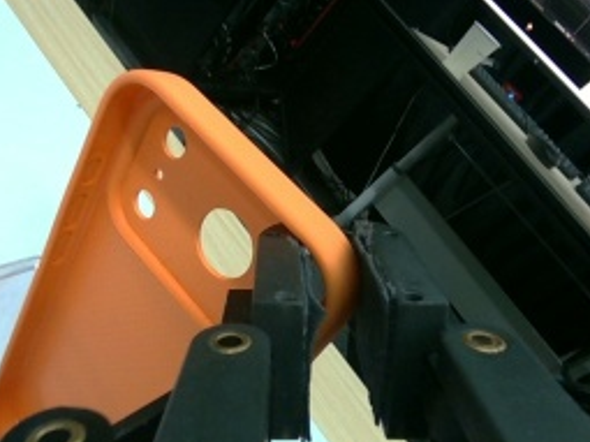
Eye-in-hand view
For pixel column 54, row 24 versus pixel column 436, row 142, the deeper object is pixel column 436, row 142.
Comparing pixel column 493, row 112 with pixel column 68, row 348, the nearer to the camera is pixel column 68, row 348.
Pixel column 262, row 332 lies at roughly 3 in from the camera.
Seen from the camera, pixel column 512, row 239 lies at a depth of 62 in.
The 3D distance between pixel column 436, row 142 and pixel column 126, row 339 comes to 55 in.
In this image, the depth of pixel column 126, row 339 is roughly 6 in.
